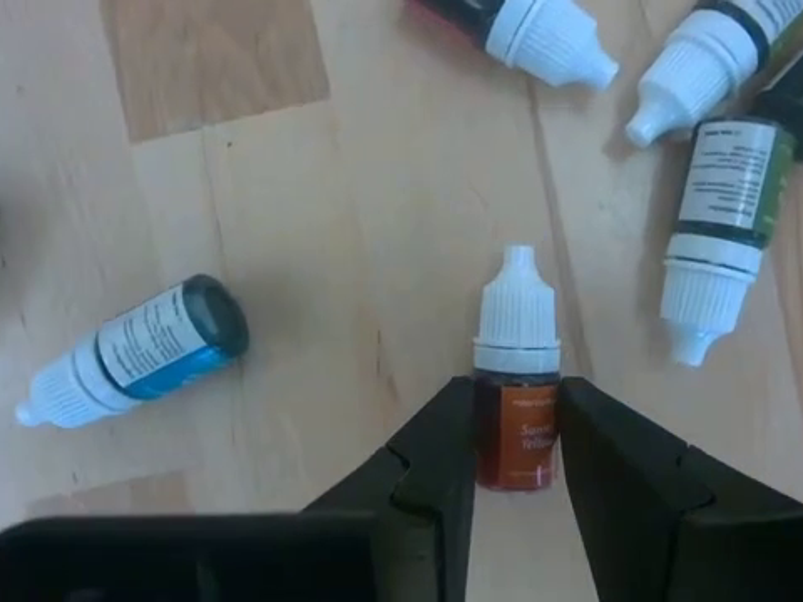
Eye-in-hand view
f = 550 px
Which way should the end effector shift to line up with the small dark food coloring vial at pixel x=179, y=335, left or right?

left

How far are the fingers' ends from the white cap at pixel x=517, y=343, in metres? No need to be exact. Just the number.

0.01

